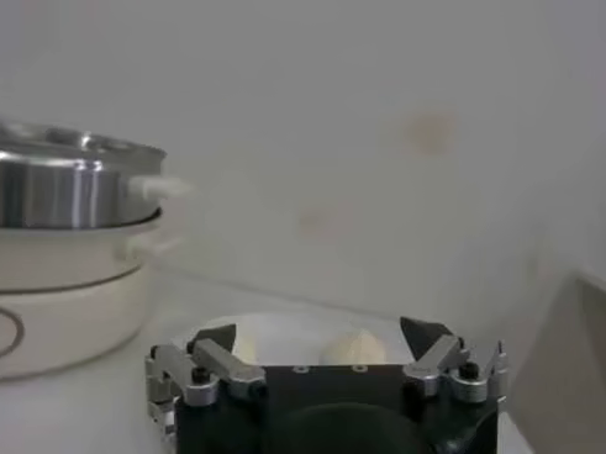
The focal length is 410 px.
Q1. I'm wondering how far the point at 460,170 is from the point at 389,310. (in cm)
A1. 25.9 cm

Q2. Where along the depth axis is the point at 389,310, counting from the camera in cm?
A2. 69.9 cm

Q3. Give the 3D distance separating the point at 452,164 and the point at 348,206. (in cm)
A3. 17.4 cm

